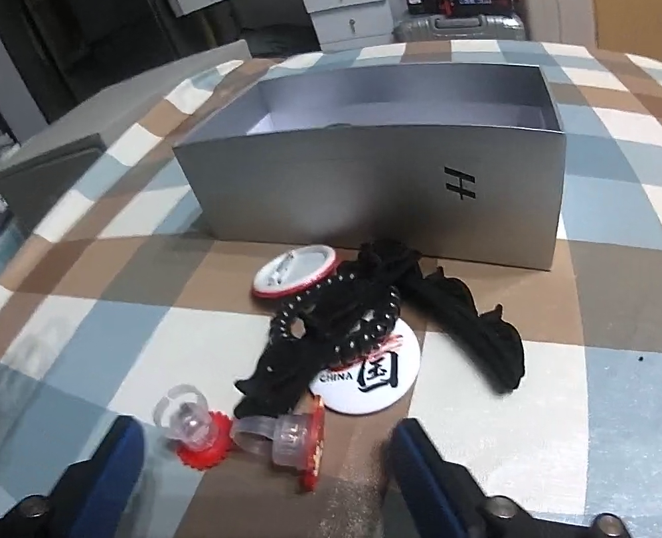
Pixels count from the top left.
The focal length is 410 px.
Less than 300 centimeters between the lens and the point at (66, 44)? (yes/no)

yes

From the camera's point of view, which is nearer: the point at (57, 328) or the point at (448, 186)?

the point at (448, 186)

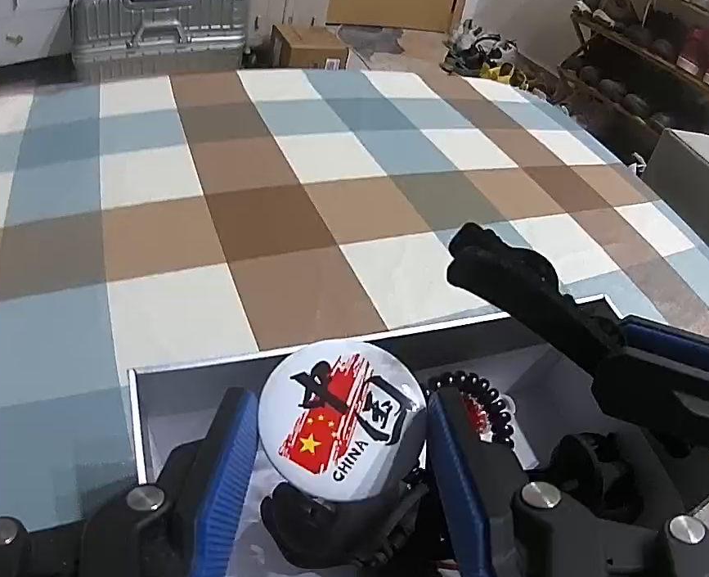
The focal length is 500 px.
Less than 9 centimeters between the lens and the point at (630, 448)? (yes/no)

no

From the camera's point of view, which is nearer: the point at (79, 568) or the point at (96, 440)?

the point at (79, 568)

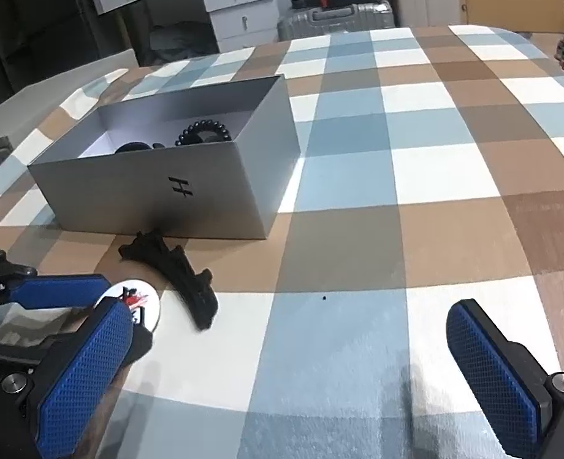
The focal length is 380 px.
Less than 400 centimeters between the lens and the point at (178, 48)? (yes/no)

yes

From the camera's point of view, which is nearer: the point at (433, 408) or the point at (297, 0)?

the point at (433, 408)

